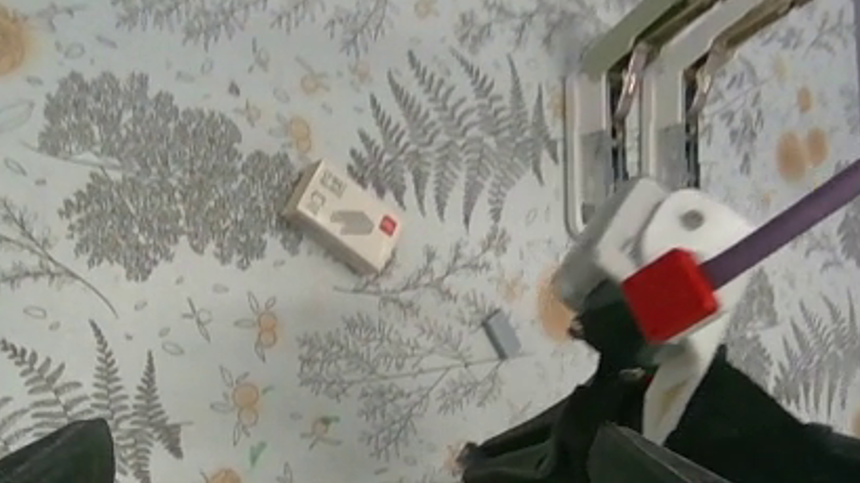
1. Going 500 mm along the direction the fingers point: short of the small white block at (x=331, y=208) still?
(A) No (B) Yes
(A)
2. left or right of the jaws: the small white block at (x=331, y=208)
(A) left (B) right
(A)
